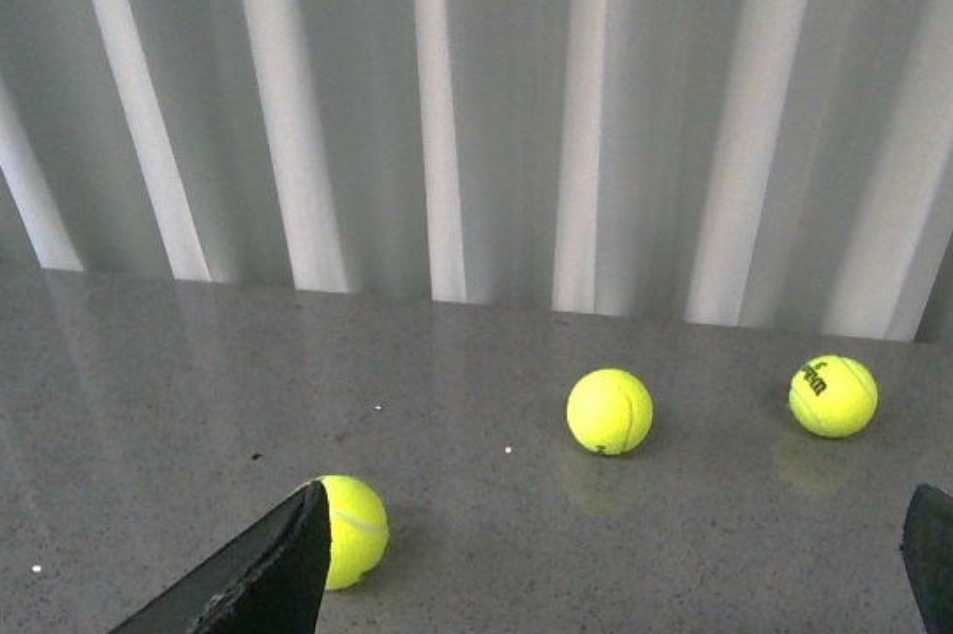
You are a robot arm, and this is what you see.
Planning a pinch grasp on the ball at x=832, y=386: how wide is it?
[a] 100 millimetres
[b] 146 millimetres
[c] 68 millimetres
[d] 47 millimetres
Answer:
c
